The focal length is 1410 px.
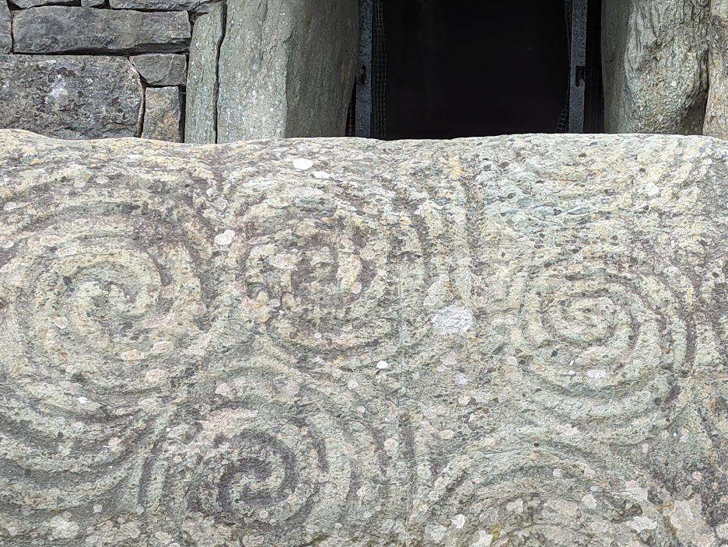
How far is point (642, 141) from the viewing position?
2753 millimetres

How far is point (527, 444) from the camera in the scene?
8.04 feet

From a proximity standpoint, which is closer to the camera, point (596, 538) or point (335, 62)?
point (596, 538)

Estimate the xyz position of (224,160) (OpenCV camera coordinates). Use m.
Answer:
(-0.27, -0.22, 2.75)

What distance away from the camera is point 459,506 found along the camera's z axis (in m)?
2.42

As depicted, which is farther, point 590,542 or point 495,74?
point 495,74

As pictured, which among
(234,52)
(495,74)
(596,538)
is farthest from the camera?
(495,74)

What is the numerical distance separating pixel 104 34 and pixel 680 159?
3.64 metres

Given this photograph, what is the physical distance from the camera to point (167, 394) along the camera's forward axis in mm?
2503

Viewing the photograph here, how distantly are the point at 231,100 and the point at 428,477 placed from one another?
3.56 meters

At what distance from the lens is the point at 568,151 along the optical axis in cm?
274

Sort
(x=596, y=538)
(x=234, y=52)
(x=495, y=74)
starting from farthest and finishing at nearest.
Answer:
(x=495, y=74), (x=234, y=52), (x=596, y=538)

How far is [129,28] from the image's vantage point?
5.84 meters

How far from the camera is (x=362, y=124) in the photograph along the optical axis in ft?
21.7

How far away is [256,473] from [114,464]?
0.81 ft

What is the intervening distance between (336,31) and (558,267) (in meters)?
3.85

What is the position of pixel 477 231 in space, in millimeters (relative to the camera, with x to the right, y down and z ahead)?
(212, -79, 2612)

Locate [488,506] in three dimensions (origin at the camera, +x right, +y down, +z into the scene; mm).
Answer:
(215, 404, 2428)

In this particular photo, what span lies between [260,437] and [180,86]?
358cm

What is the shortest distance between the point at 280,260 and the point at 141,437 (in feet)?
1.31

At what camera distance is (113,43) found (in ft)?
19.2

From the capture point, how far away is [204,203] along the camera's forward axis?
2667 millimetres
